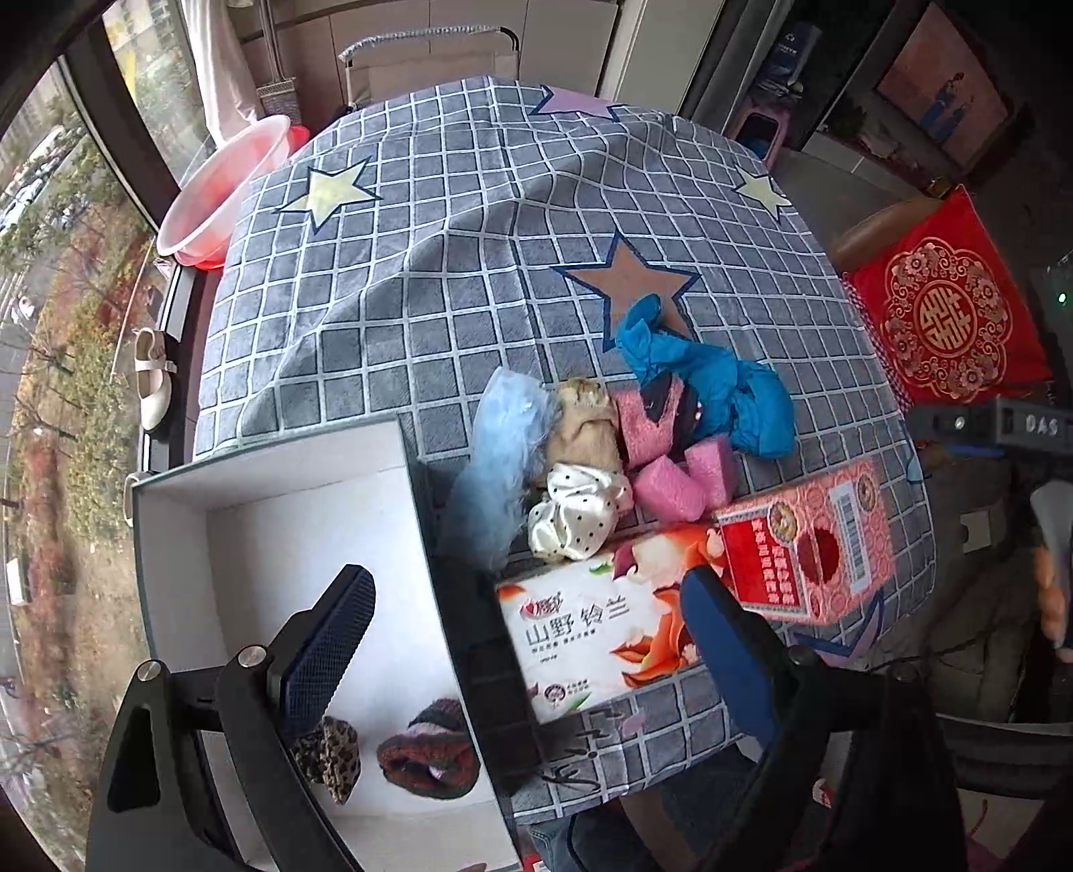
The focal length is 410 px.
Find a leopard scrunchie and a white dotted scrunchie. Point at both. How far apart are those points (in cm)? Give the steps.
Leopard scrunchie: at (332, 755), depth ≈ 18.8 cm
White dotted scrunchie: at (581, 517), depth ≈ 25.3 cm
Gap across the image ≈ 21.6 cm
Depth gap = 25.3 - 18.8 = 6.5 cm
Total distance = sqrt(gap across the image^2 + depth gap^2) = sqrt(21.6^2 + 6.5^2) = 22.6 cm
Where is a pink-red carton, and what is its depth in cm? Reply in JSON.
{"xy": [805, 544], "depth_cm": 17.4}
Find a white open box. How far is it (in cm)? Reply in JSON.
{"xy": [282, 497], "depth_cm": 28.4}
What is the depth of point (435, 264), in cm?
33.9
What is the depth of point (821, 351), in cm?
39.1
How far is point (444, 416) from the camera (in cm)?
31.9
